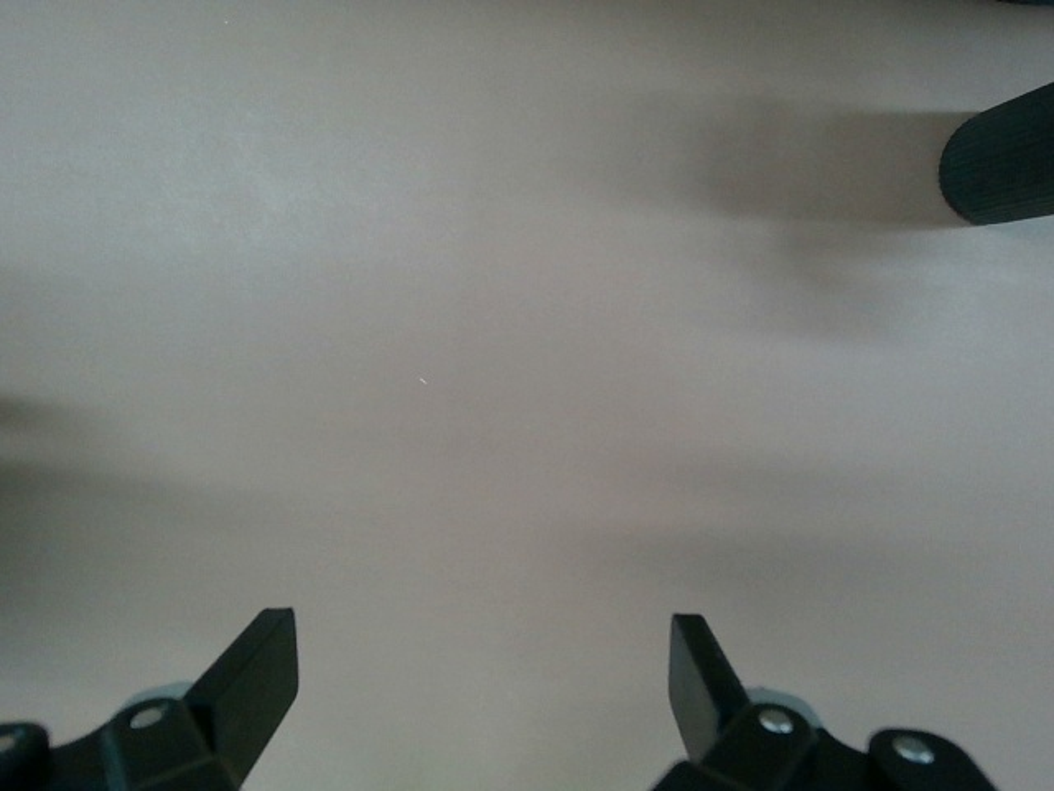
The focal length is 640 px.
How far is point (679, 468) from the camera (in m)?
0.58
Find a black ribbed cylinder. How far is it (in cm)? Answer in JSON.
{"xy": [1003, 157], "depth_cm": 45.2}
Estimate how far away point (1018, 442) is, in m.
0.58
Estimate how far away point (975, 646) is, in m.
0.61
